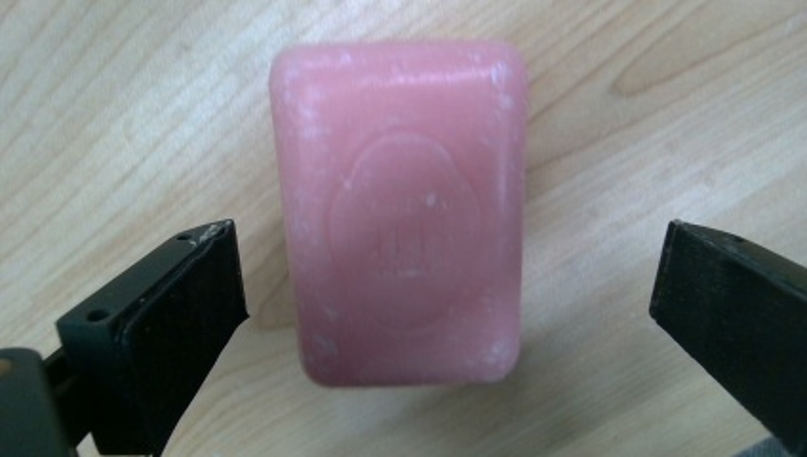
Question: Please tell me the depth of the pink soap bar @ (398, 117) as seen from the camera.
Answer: 8.1 centimeters

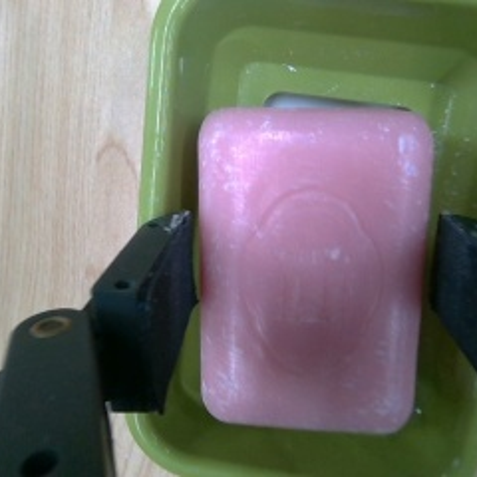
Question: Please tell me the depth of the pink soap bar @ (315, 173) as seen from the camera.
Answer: 7.9 centimeters

